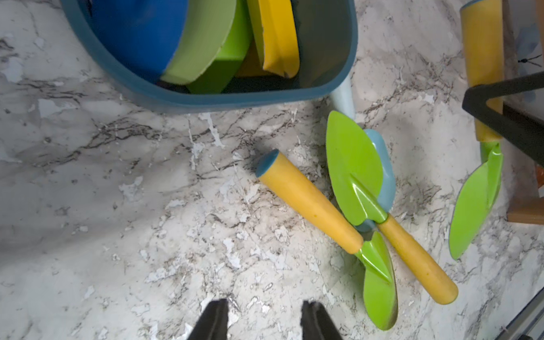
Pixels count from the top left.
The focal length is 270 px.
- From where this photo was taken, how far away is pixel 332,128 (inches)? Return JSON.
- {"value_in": 8.8}
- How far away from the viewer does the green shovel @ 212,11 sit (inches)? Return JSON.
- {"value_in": 5.6}
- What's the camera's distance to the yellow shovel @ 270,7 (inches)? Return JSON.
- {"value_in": 7.7}
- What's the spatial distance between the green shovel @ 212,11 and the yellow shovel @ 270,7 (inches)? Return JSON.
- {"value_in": 2.7}
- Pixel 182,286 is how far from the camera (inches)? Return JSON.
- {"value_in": 7.1}
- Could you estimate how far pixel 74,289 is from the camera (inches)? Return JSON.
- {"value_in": 5.9}
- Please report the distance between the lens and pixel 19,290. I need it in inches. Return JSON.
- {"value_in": 5.5}
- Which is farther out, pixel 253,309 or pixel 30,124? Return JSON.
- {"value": "pixel 253,309"}
